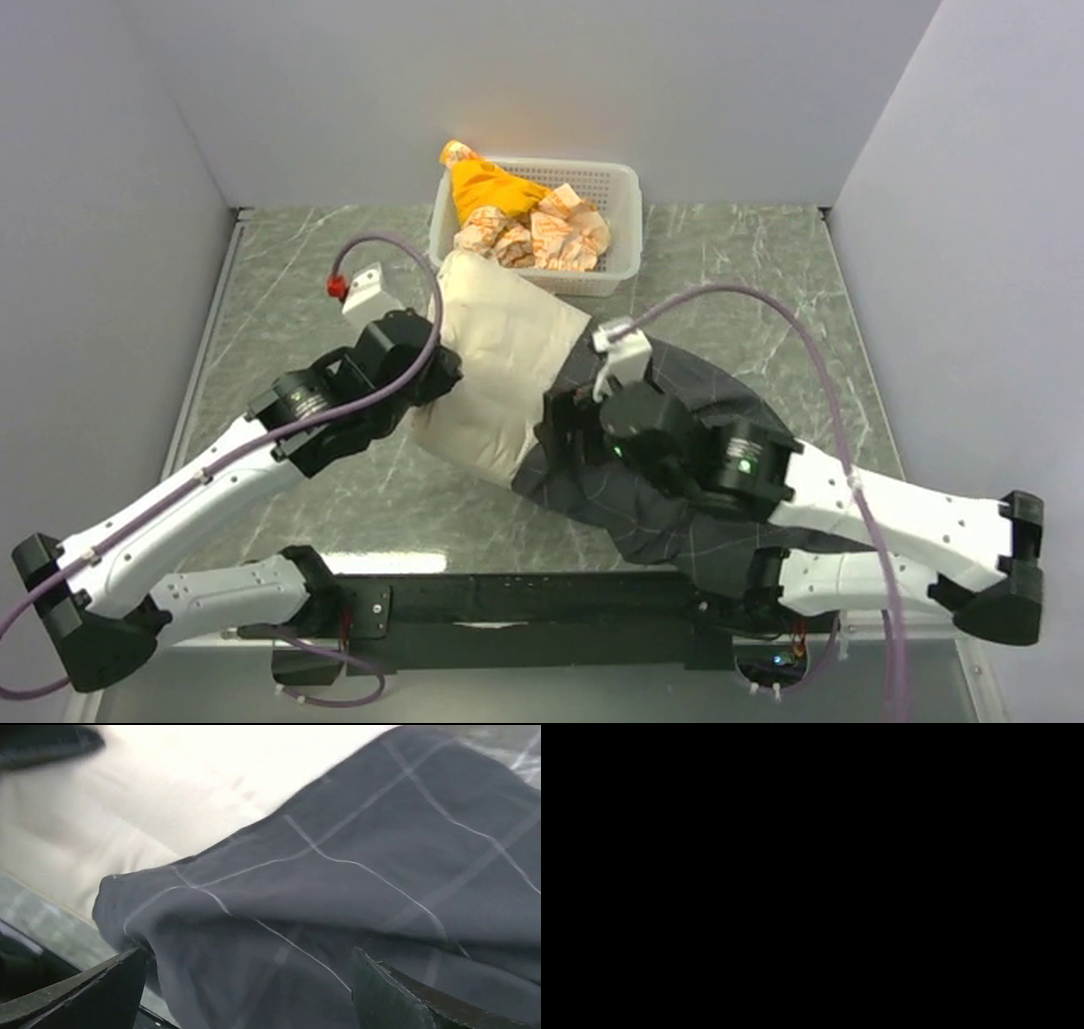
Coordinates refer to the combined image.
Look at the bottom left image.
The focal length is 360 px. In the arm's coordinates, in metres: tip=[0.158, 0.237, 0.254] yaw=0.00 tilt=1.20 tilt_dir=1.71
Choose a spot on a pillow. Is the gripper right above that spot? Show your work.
Pillow: pixel (178, 763)
Spot straight below the gripper: (293, 980)
Error right in the image: about -0.080 m
Error up in the image: about 0.165 m
Image right, in the arm's axes = (cos(yaw), sin(yaw)) = (cos(0.00), sin(0.00)) = (1.000, 0.000)
Image up, in the arm's axes = (-sin(yaw), cos(yaw)) = (0.000, 1.000)
Move = error right * image right + error up * image up = -0.080 * (1.000, 0.000) + 0.165 * (0.000, 1.000) = (-0.080, 0.165) m
Target = tip + move = (0.158, 0.237) + (-0.080, 0.165) = (0.078, 0.402) m
Distance to move = sqrt((-0.080)^2 + 0.165^2) = 0.183 m
Lined up (within 0.02 m)? 0.183 >= 0.02, so no
